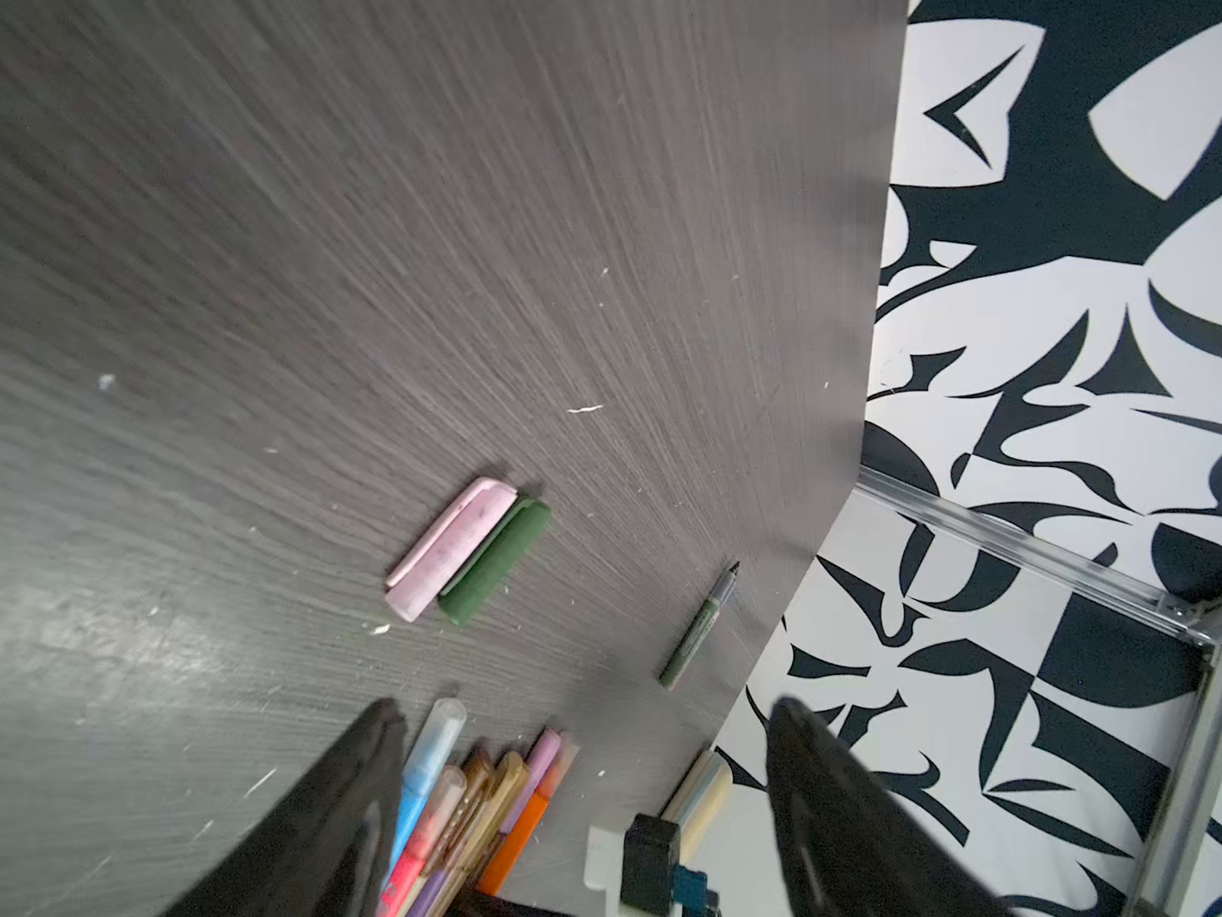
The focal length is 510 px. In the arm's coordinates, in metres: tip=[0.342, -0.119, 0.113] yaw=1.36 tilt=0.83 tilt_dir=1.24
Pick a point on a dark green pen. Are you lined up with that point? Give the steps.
Dark green pen: pixel (722, 590)
Going straight down, the gripper lands at: (322, 490)
Error right in the picture: about 0.296 m
Error up in the picture: about -0.266 m
Picture right, in the arm's axes = (cos(yaw), sin(yaw)) = (cos(1.36), sin(1.36)) = (0.209, 0.978)
Picture up, in the arm's axes = (-sin(yaw), cos(yaw)) = (-0.978, 0.209)
Move = error right * picture right + error up * picture up = 0.296 * (0.209, 0.978) + (-0.266) * (-0.978, 0.209) = (0.322, 0.234) m
Goal = tip + move = (0.342, -0.119) + (0.322, 0.234) = (0.664, 0.115) m
Distance to move = sqrt(0.322^2 + 0.234^2) = 0.398 m
Lined up (within 0.02 m)? 0.398 >= 0.02, so no
